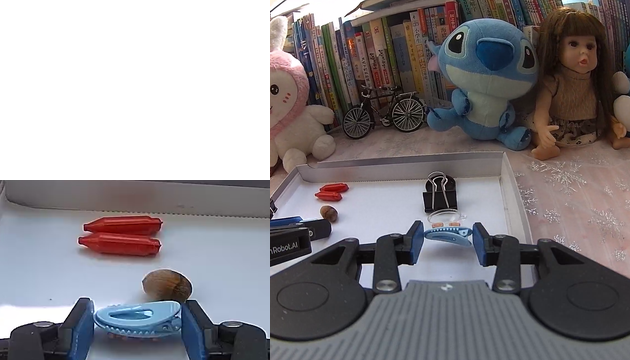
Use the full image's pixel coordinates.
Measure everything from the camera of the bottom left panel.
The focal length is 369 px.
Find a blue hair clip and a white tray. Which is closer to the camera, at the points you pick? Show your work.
Blue hair clip: pixel (138, 319), depth ≈ 15.8 cm
White tray: pixel (191, 192), depth ≈ 22.6 cm
Comparison: 15.8 < 22.6
Closer to the camera: blue hair clip
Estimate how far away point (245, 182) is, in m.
0.224
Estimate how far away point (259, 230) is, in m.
0.229
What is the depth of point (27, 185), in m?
0.221
